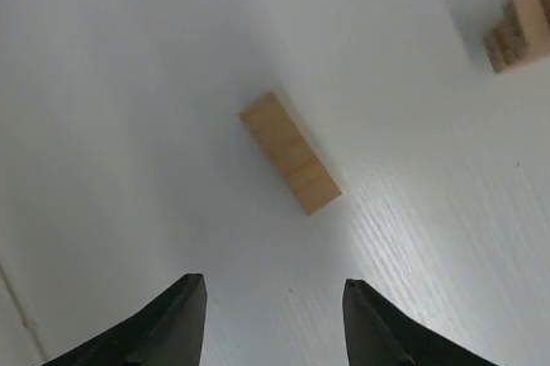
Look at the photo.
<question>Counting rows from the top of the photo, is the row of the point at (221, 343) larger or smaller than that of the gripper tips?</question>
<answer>larger</answer>
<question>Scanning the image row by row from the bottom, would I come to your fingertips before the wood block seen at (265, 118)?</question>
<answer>yes</answer>
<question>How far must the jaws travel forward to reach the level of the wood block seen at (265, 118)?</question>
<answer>6.3 in</answer>
